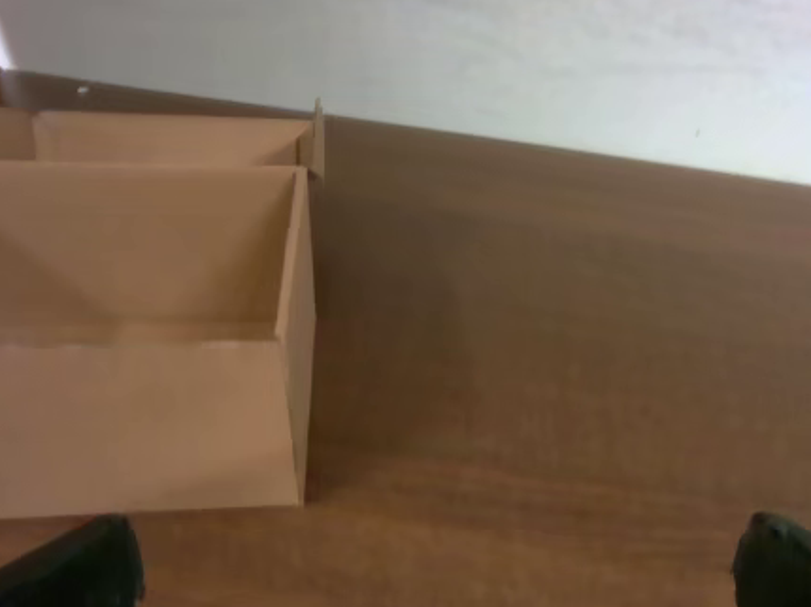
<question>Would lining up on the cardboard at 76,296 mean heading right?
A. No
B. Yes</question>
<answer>A</answer>
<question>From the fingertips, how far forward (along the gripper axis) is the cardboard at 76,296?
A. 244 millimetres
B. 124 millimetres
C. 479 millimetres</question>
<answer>A</answer>
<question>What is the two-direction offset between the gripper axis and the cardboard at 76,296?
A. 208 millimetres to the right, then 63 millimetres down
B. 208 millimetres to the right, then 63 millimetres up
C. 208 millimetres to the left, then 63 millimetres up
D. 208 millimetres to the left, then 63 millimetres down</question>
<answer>D</answer>
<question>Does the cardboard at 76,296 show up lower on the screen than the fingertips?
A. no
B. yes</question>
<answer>A</answer>
